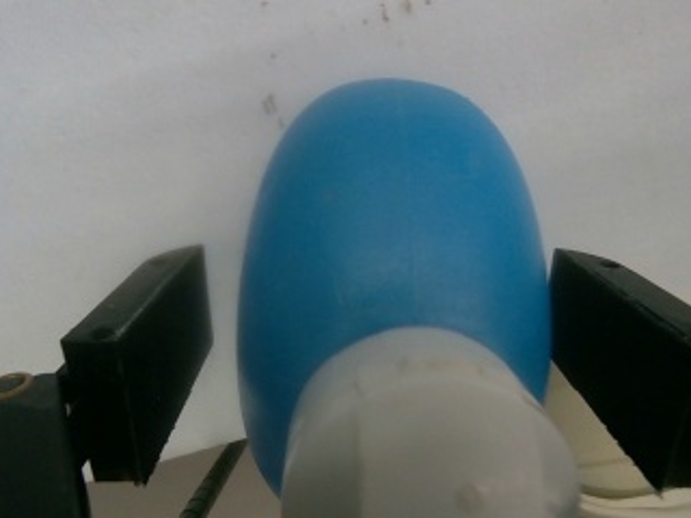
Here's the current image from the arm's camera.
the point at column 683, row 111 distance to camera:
8.8 inches
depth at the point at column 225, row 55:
8.2 inches
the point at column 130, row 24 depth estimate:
8.0 inches
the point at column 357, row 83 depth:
8.3 inches
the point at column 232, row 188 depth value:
8.8 inches
